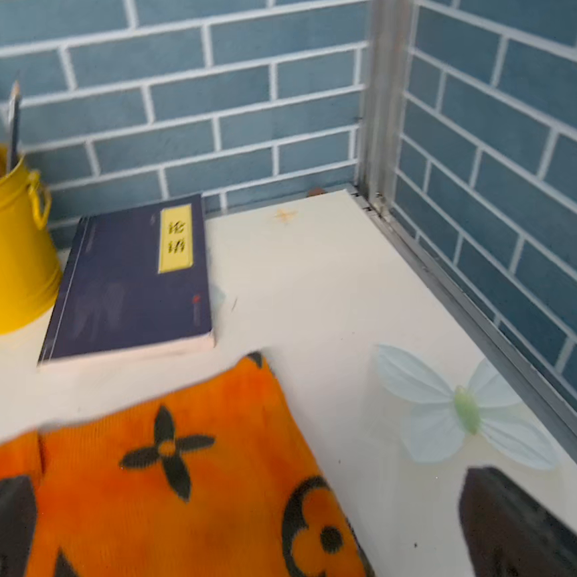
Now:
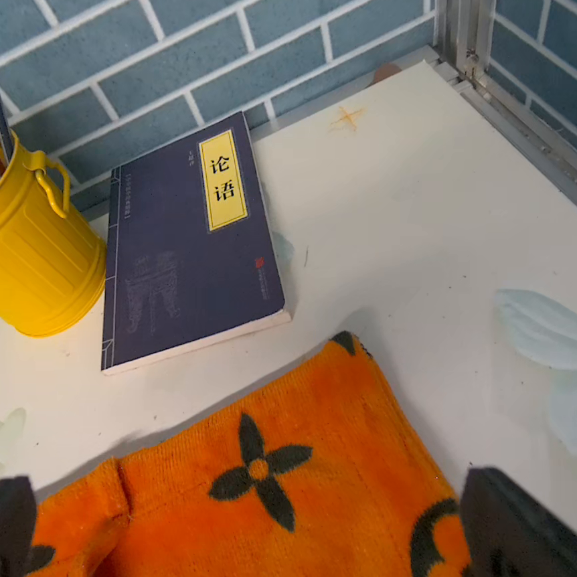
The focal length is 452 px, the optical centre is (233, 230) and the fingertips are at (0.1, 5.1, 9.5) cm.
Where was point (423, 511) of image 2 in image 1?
[296, 488]
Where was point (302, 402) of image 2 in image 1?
[213, 402]
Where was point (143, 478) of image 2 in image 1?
[61, 448]
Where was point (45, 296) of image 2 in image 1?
[1, 294]
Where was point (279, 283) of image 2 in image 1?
[209, 317]
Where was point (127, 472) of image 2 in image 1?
[46, 443]
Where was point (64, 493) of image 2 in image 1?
out of view
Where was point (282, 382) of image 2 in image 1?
[199, 386]
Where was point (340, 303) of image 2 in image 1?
[255, 340]
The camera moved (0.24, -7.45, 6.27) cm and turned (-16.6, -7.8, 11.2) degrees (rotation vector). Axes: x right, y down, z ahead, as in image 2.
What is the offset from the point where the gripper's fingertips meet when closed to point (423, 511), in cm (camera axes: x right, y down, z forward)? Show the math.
Same point in image 1: (296, 488)
Lens distortion: small
Corrected for the turn = (296, 488) rotated by (16.6, 7.8, -11.2) degrees = (384, 320)
Shift in y = 320 - 511 = -191 px
Pixels from centre = 320 - 230 = 90 px
Depth = (focal length * move down - pixels from centre * move ahead) / shift = (452 * (-7.45) - 90 * 6.27) / (-191) = (-3367.4 - 564.3) / (-191) = -3931.7 / (-191) = 20.6 cm
Right of the camera ~ 8.7 cm
Down from the camera ~ 12.0 cm
From the fingertips = (right, down, depth) - fingertips = (8.7, 12.0, 20.6) - (0.1, 5.1, 9.5) = (8.6, 6.9, 11.1) cm
Would the fingertips close on that exact spot? no
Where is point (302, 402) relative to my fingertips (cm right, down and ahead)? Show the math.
Same point in image 1: (213, 402)
Lens distortion: small
Corrected for the turn = (213, 402) rotated by (16.6, 7.8, -11.2) degrees = (294, 259)
Shift in y = 259 - 402 = -143 px
Pixels from centre = 259 - 230 = 29 px
Depth = (focal length * move down - pixels from centre * move ahead) / shift = (452 * (-7.45) - 29 * 6.27) / (-143) = (-3367.4 - 181.83) / (-143) = -3549.23 / (-143) = 24.8 cm
Right of the camera ~ 3.8 cm
Down from the camera ~ 8.8 cm
From the fingertips = (right, down, depth) - fingertips = (3.8, 8.8, 24.8) - (0.1, 5.1, 9.5) = (3.7, 3.7, 15.3) cm
Would the fingertips close on that exact spot? no
